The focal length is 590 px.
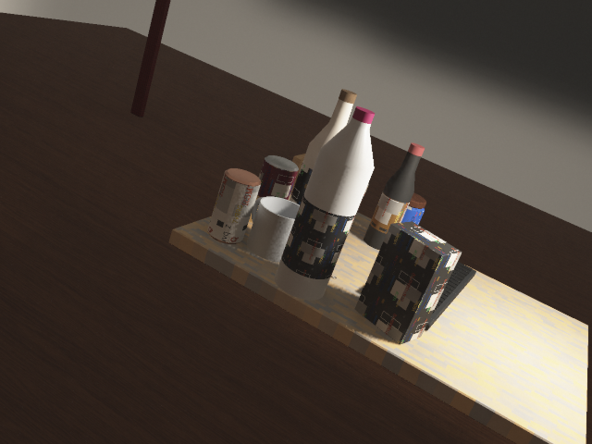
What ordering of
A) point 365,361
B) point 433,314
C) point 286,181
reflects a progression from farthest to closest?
point 365,361
point 286,181
point 433,314

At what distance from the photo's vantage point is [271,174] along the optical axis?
3.918ft

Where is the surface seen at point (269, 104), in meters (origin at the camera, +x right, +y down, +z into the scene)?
(-0.249, -1.103, 5.573)

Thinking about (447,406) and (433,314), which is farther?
(447,406)

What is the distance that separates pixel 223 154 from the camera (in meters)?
3.756

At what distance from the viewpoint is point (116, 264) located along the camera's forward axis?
216.1 centimetres

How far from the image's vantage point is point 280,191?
1208mm

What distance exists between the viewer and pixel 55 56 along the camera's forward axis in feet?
15.094

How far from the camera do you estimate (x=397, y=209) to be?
48.07 inches

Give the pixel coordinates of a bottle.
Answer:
(327, 210)

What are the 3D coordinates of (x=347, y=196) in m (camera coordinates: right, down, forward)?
(0.077, -0.038, 0.889)

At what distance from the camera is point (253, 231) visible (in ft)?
3.436

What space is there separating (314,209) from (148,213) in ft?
6.101

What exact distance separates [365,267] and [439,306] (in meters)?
0.163

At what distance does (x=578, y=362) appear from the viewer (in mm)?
1076

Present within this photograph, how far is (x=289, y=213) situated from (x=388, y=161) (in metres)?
4.068

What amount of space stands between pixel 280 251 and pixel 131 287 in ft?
3.845

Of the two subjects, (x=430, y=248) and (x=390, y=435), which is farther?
(x=390, y=435)
